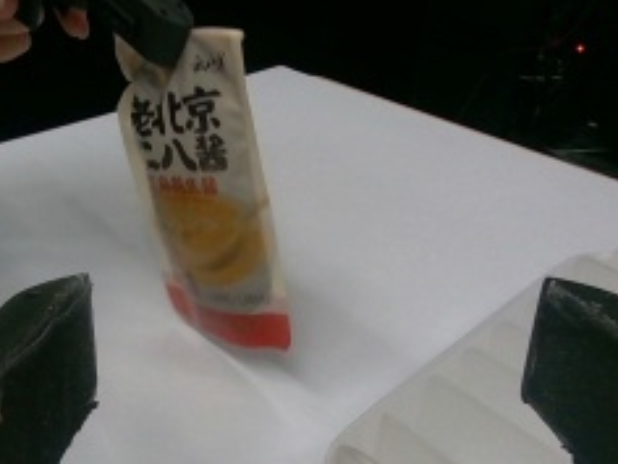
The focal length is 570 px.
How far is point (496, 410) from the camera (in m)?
0.228
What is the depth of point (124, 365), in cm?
32.5
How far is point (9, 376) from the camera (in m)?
0.066
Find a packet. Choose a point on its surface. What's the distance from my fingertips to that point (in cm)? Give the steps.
Where the fingertips would meet: pixel (298, 316), depth ≈ 11.2 cm
Packet: pixel (187, 119), depth ≈ 25.0 cm
Forward = object depth − fingertip depth = 25.0 − 11.2 = 13.8 cm
Right of the fingertips ≈ -3.8 cm
Down from the fingertips ≈ -7.8 cm
Total distance = √(forward² + right² + down²) = √(13.8² + (-3.8)² + (-7.8)²) = 16.3 cm
